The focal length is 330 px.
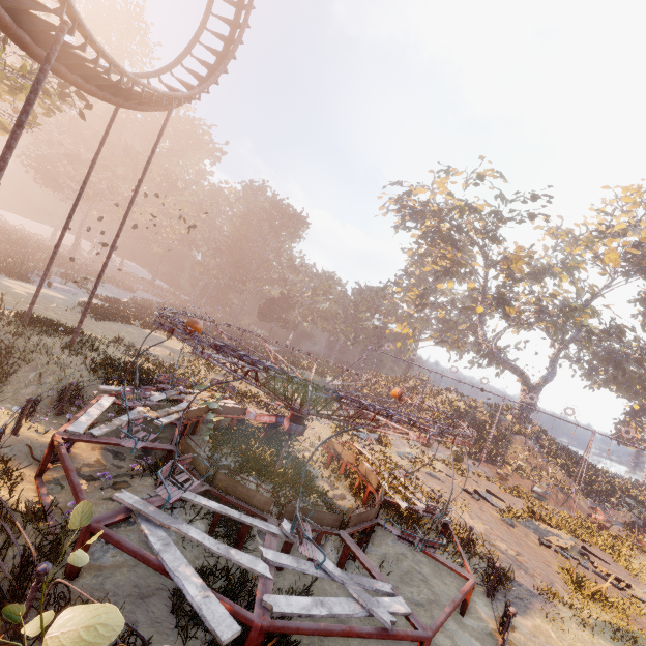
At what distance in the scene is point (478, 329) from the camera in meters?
38.3

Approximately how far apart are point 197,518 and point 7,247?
40574 mm

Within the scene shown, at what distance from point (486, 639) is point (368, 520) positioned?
347 cm

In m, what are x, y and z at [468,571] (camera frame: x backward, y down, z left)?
(-8.49, 6.41, -3.75)

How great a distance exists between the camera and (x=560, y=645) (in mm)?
8271

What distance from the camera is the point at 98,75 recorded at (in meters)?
10.6

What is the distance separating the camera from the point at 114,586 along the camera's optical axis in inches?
215

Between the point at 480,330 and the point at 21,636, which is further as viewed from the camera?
the point at 480,330

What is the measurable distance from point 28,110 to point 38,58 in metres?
2.36

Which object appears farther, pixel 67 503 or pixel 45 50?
pixel 45 50

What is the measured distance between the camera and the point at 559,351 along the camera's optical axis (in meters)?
39.4

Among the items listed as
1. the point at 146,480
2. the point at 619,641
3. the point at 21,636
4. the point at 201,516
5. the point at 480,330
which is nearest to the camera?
the point at 21,636

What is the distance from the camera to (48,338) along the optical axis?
14.0 metres

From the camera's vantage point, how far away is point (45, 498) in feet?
22.6

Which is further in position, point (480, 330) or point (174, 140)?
point (174, 140)

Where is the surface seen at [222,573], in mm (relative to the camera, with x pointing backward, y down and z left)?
(-7064, 5341, 2152)

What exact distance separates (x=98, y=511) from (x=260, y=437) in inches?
262

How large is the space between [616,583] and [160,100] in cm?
2781

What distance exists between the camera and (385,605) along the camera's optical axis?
606cm

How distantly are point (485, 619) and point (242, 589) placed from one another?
6401mm

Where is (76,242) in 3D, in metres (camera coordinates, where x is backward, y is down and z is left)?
(-53.16, -12.81, 39.45)

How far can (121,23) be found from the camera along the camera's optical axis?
51427 millimetres

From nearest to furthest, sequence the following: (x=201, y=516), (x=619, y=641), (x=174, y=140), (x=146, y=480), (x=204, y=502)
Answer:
(x=204, y=502) < (x=201, y=516) < (x=146, y=480) < (x=619, y=641) < (x=174, y=140)
